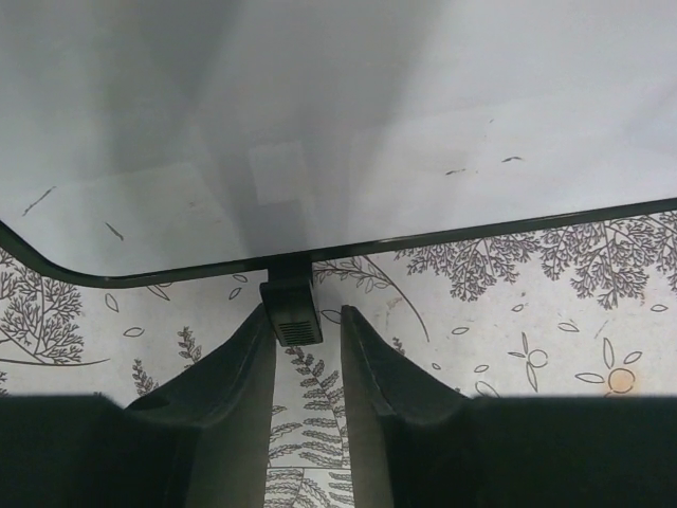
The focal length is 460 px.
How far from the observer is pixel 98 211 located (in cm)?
9.7

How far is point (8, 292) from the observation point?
5.69 inches

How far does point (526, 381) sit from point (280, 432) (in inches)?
3.42

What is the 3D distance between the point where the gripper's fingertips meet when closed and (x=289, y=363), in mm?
19

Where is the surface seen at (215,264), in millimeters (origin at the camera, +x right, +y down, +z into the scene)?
(-34, 3, 125)

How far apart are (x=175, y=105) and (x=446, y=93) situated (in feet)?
0.154

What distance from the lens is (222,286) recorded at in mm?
150

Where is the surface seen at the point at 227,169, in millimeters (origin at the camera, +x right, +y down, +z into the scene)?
(-22, -17, 91)

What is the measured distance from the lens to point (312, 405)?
6.10 inches

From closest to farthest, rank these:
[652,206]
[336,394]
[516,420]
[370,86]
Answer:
[516,420] < [370,86] < [652,206] < [336,394]

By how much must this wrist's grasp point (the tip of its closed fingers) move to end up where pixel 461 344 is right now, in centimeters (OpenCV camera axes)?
(5.1, 1.1, 0.9)

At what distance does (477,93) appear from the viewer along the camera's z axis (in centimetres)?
8.1

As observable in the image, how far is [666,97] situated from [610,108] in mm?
10

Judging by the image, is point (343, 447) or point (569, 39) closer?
point (569, 39)

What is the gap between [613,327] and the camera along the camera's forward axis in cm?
16.1

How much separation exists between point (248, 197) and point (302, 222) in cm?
1.6

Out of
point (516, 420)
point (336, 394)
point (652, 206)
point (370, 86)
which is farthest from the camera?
point (336, 394)

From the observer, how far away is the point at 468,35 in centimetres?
7.1

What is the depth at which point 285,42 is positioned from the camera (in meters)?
0.068

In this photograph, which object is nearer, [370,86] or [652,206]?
[370,86]

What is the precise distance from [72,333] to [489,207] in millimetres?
136

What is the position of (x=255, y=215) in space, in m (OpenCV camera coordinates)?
(-0.020, -0.009, 0.106)

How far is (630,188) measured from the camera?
0.383 ft

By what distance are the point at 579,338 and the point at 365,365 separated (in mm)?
103

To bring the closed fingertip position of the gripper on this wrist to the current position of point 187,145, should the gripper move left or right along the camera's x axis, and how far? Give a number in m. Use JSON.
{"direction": "left", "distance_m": 0.019}

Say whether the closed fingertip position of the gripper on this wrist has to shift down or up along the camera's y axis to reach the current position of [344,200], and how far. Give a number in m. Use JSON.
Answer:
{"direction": "up", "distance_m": 0.033}
